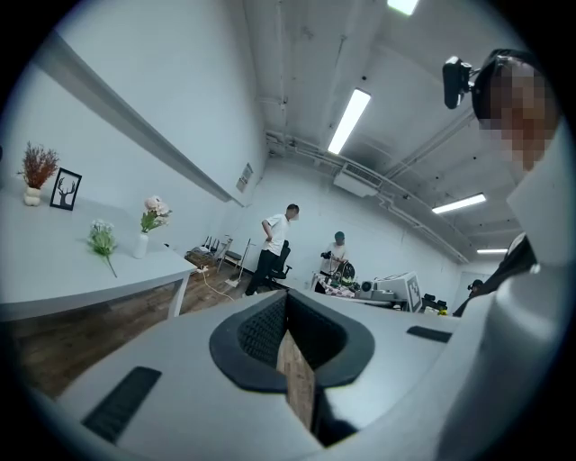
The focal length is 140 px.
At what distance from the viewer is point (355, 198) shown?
3231 mm

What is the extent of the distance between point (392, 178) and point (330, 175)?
1.50 meters

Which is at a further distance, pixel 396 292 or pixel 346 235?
pixel 346 235

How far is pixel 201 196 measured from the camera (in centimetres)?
179.4

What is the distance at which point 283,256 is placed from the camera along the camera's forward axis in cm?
278.4

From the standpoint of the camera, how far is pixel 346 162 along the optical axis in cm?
250.5

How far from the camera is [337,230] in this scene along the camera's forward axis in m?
3.12

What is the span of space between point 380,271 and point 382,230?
1.06 meters

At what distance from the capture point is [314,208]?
125.14 inches

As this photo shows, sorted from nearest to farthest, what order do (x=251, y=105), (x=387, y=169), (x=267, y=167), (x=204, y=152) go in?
(x=204, y=152) → (x=251, y=105) → (x=387, y=169) → (x=267, y=167)

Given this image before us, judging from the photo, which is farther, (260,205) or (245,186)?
(260,205)

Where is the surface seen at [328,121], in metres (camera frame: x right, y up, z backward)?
(0.717, 1.803, -1.909)

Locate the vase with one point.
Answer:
(140, 246)

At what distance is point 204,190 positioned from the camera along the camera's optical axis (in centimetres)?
181.3

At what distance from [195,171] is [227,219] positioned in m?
1.45

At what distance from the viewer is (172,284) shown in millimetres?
1346

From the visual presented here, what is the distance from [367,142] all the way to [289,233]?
8.061ft

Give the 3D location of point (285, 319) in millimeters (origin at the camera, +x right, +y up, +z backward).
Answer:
(0, -74, -97)
